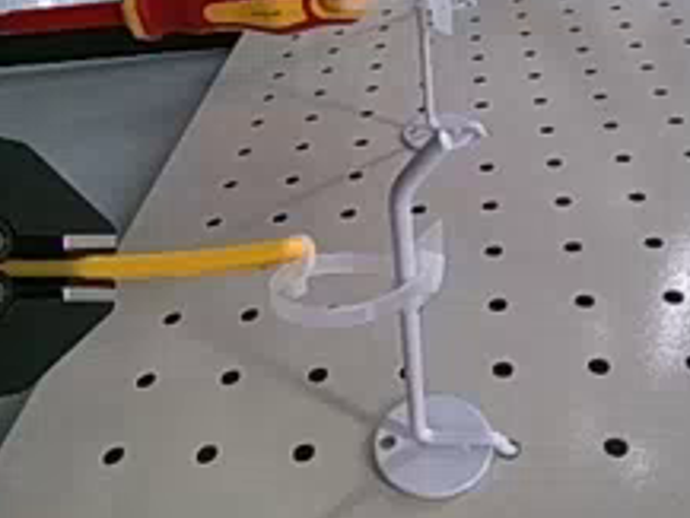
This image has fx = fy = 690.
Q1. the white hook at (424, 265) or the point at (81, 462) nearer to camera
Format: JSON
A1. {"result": "white hook at (424, 265)"}

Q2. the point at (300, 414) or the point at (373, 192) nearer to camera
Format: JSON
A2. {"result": "point at (300, 414)"}

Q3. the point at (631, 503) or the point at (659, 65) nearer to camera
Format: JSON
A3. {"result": "point at (631, 503)"}

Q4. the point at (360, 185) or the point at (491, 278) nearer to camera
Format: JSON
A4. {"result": "point at (491, 278)"}

